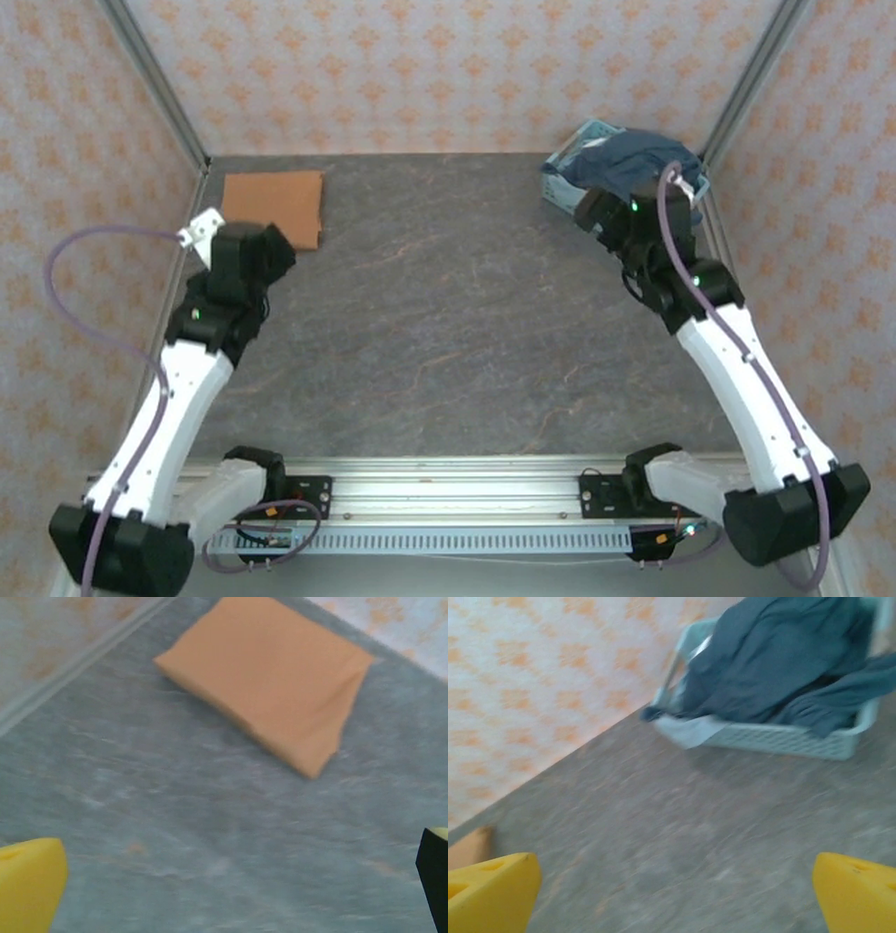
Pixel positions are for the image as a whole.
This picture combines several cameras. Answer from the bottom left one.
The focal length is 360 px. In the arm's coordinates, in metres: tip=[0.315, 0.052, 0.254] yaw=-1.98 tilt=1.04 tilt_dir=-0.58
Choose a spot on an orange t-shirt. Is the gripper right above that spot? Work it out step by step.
Orange t-shirt: pixel (263, 683)
Where the gripper would land: (165, 913)
Offset right in the image ~ 0.085 m
Offset up in the image ~ 0.228 m
Image right, in the arm's axes = (cos(yaw), sin(yaw)) = (cos(-1.98), sin(-1.98)) = (-0.398, -0.917)
Image up, in the arm's axes = (-sin(yaw), cos(yaw)) = (0.917, -0.398)
Move = offset right * image right + offset up * image up = 0.085 * (-0.398, -0.917) + 0.228 * (0.917, -0.398) = (0.175, -0.169) m
Target = tip + move = (0.315, 0.052) + (0.175, -0.169) = (0.490, -0.117) m
Distance to move = sqrt(0.175**2 + (-0.169)**2) = 0.243 m
Lined up (within 0.02 m)? 0.243 >= 0.02, so no
